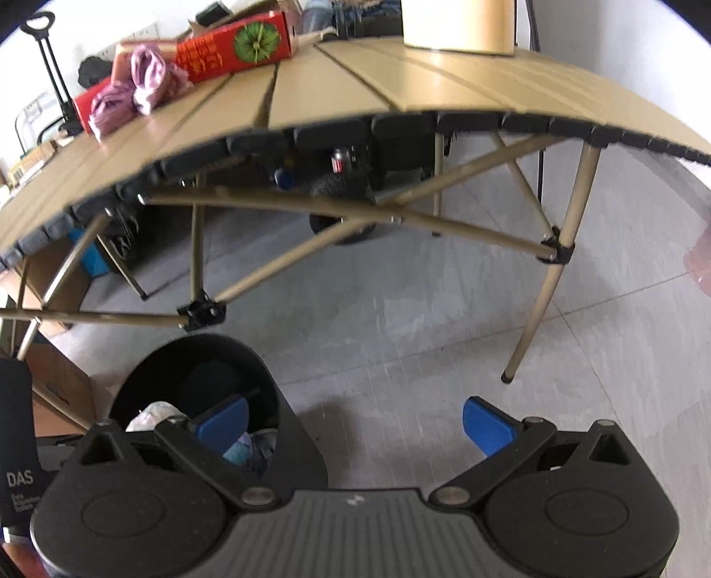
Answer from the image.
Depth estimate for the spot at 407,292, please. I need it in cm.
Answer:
about 72.0 cm
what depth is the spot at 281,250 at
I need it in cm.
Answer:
about 85.7 cm
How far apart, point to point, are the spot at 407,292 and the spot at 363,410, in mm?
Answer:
about 284 mm
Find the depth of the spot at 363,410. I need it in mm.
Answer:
about 568 mm
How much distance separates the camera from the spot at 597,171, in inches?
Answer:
about 40.6 in
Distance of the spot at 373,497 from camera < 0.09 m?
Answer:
yes
